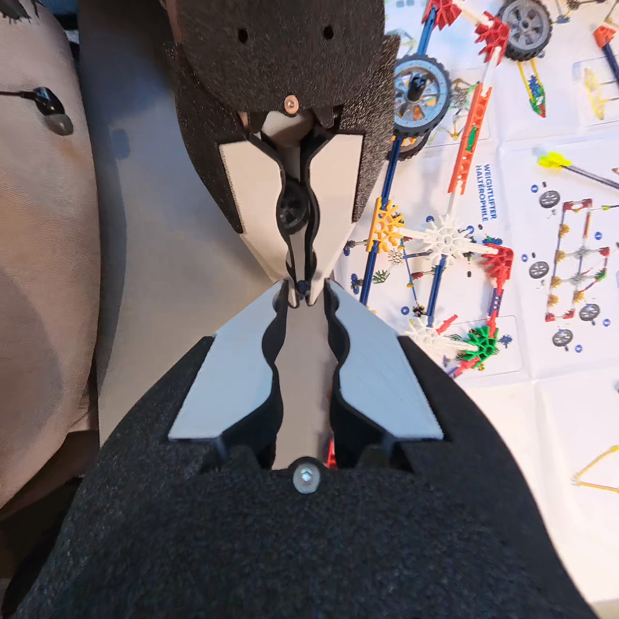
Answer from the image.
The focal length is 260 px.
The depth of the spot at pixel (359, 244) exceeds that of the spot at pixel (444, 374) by 4.9 inches.
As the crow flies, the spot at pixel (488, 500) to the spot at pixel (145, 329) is 8.7 inches.
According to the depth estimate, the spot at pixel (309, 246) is 5.9 inches from the camera.
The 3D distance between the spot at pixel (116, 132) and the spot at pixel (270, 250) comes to 6.6 inches.
